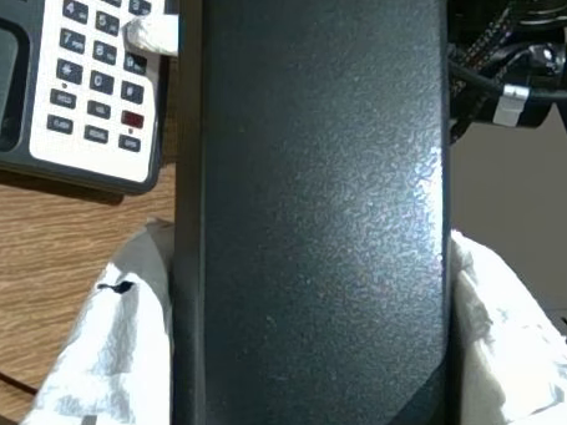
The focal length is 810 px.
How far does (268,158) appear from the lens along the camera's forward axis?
97 mm

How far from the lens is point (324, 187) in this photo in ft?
0.32

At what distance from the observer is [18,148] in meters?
0.38

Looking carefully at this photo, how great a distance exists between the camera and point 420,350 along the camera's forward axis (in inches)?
3.74

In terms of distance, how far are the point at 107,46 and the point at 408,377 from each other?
360 millimetres

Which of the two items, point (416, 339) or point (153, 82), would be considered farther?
point (153, 82)

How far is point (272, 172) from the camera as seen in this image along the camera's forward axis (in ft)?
0.32

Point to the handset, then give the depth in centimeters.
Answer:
(313, 143), 9.8 centimeters

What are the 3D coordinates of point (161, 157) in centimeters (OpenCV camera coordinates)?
(-6.8, -3.0, 45.4)

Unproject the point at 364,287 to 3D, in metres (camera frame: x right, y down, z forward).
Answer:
(0.010, 0.009, 0.096)

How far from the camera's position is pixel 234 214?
9.5 centimetres

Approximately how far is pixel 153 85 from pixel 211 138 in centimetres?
35.6

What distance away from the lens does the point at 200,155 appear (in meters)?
0.10

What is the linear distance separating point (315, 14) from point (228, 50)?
0.039 feet

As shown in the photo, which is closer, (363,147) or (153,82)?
(363,147)

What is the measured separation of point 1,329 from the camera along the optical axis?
386mm
